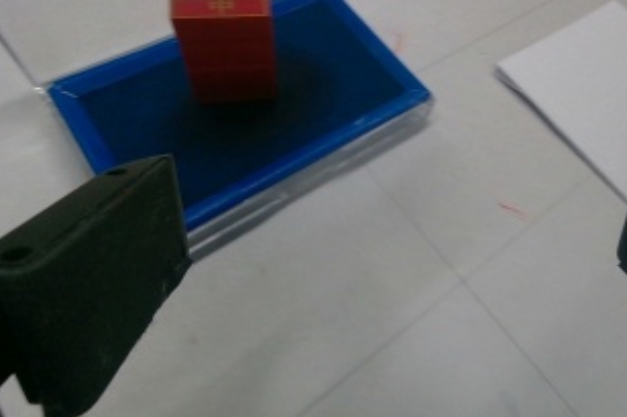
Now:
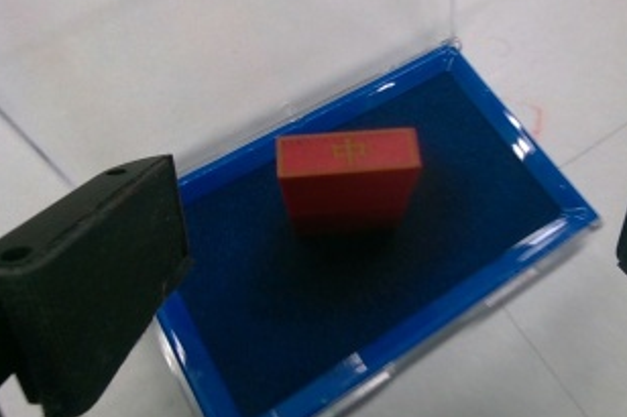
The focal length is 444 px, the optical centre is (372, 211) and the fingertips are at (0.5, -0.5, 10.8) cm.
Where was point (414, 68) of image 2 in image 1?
out of view
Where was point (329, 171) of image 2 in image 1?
[206, 17]
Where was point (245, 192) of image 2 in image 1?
[158, 77]
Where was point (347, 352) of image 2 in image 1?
[235, 179]
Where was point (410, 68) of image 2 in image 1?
out of view
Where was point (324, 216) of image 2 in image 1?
[215, 77]
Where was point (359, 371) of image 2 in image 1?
[245, 190]
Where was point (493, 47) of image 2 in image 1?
out of view
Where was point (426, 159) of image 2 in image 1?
[303, 56]
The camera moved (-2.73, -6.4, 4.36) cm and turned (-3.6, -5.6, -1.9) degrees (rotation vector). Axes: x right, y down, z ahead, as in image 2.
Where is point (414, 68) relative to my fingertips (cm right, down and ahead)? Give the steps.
Same point in image 1: out of view, so can't triangulate
Depth by eye ≈ 15.9 cm
Right of the camera = (x − centre x) × depth / focal length = (414 − 372) × 15.9 / 444 = 1.5 cm
Down from the camera = (y − centre y) × depth / focal length = (68 − 211) × 15.9 / 444 = -5.1 cm
Offset = (right, down, depth) − fingertips = (1.5, -5.1, 15.9) − (0.5, -0.5, 10.8) = (1.0, -4.6, 5.1) cm
Between the fingers? no
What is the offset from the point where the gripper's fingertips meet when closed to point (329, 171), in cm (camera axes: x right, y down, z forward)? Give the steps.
Same point in image 1: (206, 17)
Lens distortion: small
Corrected for the turn = (206, 17) rotated by (3.6, 5.6, 1.9) degrees = (257, -15)
Parallax in y = -15 − 171 = -186 px
Pixels from centre = -15 − 211 = -226 px
Depth = (focal length × move down − pixels from centre × move ahead) / parallax = (444 × (-6.4) − (-226) × 4.36) / (-186) = (-2841.6 − (-985.36)) / (-186) = -1856.24 / (-186) = 10.0 cm
Right of the camera = (x − centre x) × depth / focal length = (329 − 372) × 10.0 / 444 = -1.0 cm
Down from the camera = (y − centre y) × depth / focal length = (171 − 211) × 10.0 / 444 = -0.9 cm
Offset = (right, down, depth) − fingertips = (-1.0, -0.9, 10.0) − (0.5, -0.5, 10.8) = (-1.5, -0.4, -0.8) cm
Between the fingers? yes
